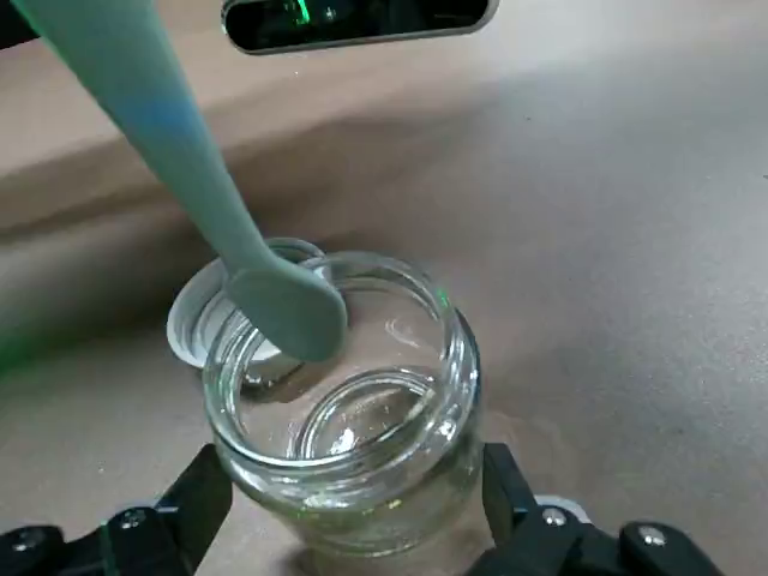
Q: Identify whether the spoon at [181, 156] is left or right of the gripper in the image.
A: left
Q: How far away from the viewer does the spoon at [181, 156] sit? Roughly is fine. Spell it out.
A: eleven centimetres
